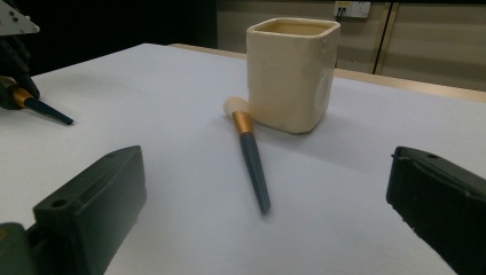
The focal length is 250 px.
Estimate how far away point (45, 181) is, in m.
0.24
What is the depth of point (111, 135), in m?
0.30
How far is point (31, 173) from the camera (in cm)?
24.9
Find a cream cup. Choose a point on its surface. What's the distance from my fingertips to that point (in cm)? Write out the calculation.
Where the fingertips would meet: at (262, 151), depth ≈ 11.2 cm
Cream cup: at (292, 75), depth ≈ 24.0 cm
Ahead = object depth - fingertip depth = 24.0 - 11.2 = 12.8 cm
Right of the fingertips ≈ 4.0 cm
Down from the fingertips ≈ -6.6 cm
Distance = √(ahead² + right² + down²) = √(12.8² + 4.0² + (-6.6)²) = 14.9 cm
